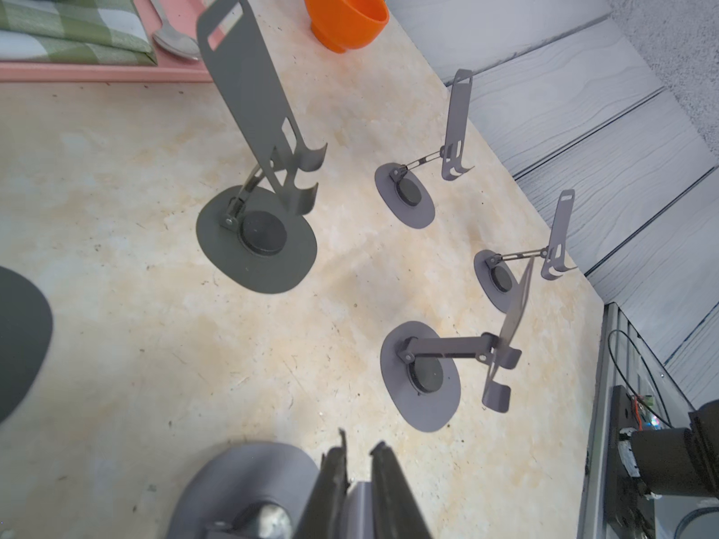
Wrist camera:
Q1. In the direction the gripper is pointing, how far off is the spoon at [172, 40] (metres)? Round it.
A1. roughly 0.23 m

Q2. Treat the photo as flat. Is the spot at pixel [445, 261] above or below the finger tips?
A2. above

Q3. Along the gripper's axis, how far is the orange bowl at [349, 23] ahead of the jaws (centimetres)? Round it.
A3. roughly 36 cm

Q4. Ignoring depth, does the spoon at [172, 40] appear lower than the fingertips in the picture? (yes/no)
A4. no

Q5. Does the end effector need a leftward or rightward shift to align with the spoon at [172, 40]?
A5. left

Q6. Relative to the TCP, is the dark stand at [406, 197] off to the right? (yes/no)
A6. yes

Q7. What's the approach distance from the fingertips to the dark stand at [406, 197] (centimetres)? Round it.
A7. roughly 28 cm

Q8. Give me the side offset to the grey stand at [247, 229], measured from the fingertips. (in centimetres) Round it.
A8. 7 cm to the left

